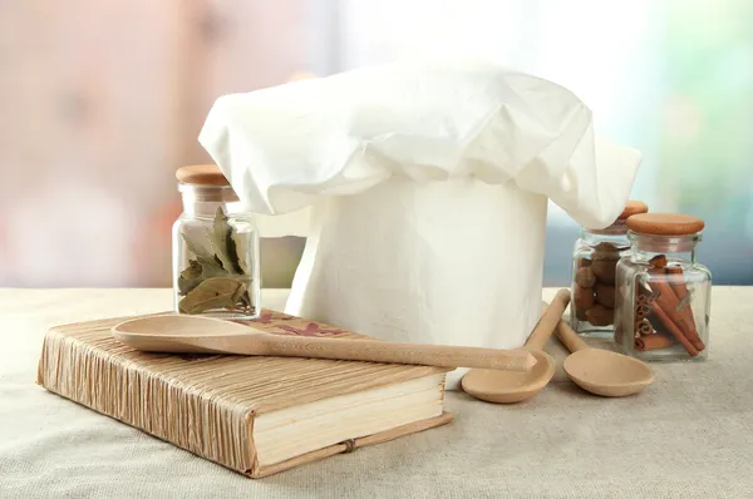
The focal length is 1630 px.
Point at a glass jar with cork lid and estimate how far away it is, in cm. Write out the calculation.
Position in the image: (213, 248)
Opposite edges: (201, 166), (225, 317)
Apparent span = sqrt((225 - 201)^2 + (317 - 166)^2) = 153 px
Physical span: about 11.0 cm
Distance from the camera = focal length * physical span / apparent span = 1630 * 11.0 / 153 = 117.2 cm
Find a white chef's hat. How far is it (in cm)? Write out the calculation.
Position in the image: (422, 189)
Opposite edges: (200, 141), (618, 212)
Apparent span = sqrt((618 - 200)^2 + (212 - 141)^2) = 424 px
Physical span: about 28.8 cm
Distance from the camera = focal length * physical span / apparent span = 1630 * 28.8 / 424 = 110.7 cm
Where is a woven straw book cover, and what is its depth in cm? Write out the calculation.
Position in the image: (226, 389)
Opposite edges: (38, 378), (448, 415)
Apparent span = sqrt((448 - 38)^2 + (415 - 378)^2) = 412 px
Physical span: about 25.3 cm
Distance from the camera = focal length * physical span / apparent span = 1630 * 25.3 / 412 = 100.1 cm
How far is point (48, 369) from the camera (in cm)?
110.8
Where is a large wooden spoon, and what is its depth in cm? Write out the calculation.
Position in the image: (300, 345)
Opposite edges: (112, 330), (534, 364)
Apparent span = sqrt((534 - 112)^2 + (364 - 330)^2) = 423 px
Physical span: about 26.7 cm
Distance from the camera = focal length * physical span / apparent span = 1630 * 26.7 / 423 = 102.9 cm
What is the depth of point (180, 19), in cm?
158.2
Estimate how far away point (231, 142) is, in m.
1.109
